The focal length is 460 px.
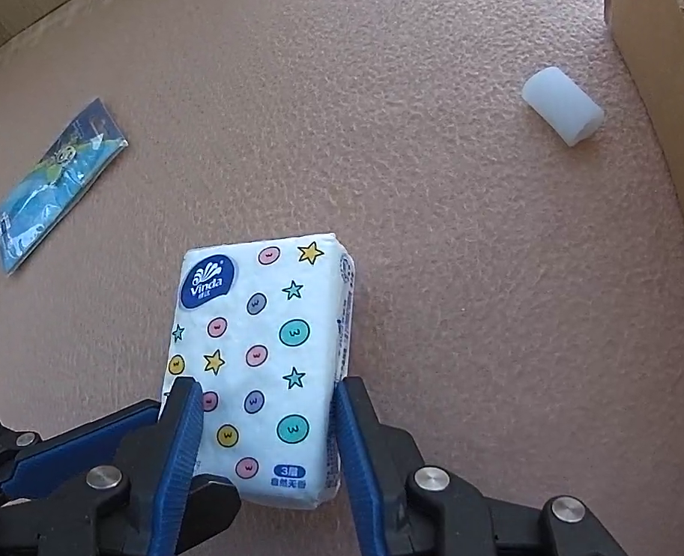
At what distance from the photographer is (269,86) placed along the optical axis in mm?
205

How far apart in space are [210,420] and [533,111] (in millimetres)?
160

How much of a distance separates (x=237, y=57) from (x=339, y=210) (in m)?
0.111

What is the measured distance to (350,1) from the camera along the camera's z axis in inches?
8.14

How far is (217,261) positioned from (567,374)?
11.8 centimetres

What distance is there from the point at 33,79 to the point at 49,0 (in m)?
0.107

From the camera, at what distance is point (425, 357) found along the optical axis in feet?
0.497

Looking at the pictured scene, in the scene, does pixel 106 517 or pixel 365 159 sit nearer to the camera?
pixel 106 517

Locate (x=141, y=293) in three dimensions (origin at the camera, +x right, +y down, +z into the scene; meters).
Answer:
(-0.089, 0.007, 0.192)

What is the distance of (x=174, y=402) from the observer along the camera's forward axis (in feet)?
0.339

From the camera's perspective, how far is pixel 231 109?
0.207 metres

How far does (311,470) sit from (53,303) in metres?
0.176

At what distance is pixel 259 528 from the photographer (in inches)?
5.83

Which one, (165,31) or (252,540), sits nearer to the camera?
(252,540)

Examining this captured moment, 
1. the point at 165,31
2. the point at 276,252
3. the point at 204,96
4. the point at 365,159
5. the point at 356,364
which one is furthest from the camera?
the point at 165,31

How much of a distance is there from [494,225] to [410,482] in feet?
0.336

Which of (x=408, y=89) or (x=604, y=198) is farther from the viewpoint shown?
(x=408, y=89)

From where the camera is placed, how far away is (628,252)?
140mm

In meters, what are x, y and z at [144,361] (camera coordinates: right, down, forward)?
(-0.083, 0.036, 0.182)

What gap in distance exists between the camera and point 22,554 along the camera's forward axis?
5.4cm

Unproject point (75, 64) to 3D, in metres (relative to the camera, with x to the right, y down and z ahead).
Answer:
(-0.191, -0.160, 0.273)

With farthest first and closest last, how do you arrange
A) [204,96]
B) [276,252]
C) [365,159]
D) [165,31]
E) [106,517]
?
[165,31] > [204,96] > [365,159] > [276,252] > [106,517]

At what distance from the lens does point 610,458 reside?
0.124 m
